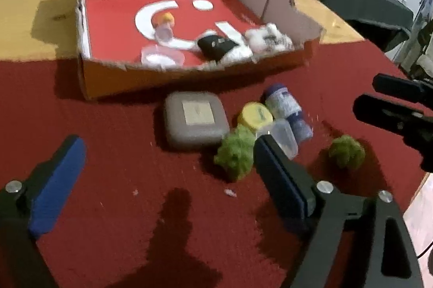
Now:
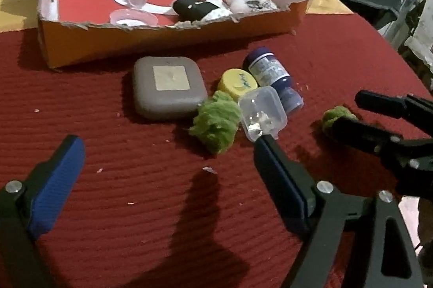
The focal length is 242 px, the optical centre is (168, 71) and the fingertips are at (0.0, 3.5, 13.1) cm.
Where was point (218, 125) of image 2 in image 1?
[239, 155]
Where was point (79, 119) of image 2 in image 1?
[115, 147]
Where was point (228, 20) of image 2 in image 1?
[248, 61]
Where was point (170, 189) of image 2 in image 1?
[195, 209]
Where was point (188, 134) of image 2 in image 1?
[212, 163]
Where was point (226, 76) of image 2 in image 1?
[245, 109]
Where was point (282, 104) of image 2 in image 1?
[294, 135]
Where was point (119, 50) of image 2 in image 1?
[151, 85]
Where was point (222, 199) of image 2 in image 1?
[240, 218]
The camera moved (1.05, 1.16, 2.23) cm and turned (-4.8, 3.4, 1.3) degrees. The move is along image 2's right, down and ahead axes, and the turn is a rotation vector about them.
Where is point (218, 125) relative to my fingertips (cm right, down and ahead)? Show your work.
Same point in image 1: (239, 155)
Lens distortion: small
Without the rotation = (239, 155) rotated by (4.8, -3.4, -1.3) degrees = (224, 130)
Disparity in x = 224 - 218 = 6 px, too small to triangulate
Depth by eye: about 13.1 cm
Right of the camera = (x - centre x) * depth / focal length = (218 - 168) * 13.1 / 242 = 2.7 cm
Down from the camera = (y - centre y) * depth / focal length = (125 - 71) * 13.1 / 242 = 2.9 cm
Offset = (right, down, depth) - fingertips = (2.7, 2.9, 13.1) - (0.0, 3.5, 13.1) = (2.7, -0.6, 0.0) cm
Is that point where the fingertips would close? maybe
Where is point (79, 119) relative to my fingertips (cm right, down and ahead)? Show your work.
Same point in image 1: (115, 147)
Lens distortion: too large to triangulate
Depth by eye: about 14.9 cm
Right of the camera: about -5.9 cm
Down from the camera: about 3.1 cm
Offset = (right, down, depth) - fingertips = (-5.9, 3.1, 14.9) - (0.0, 3.5, 13.1) = (-5.9, -0.4, 1.8) cm
Is that point where the fingertips would close? no
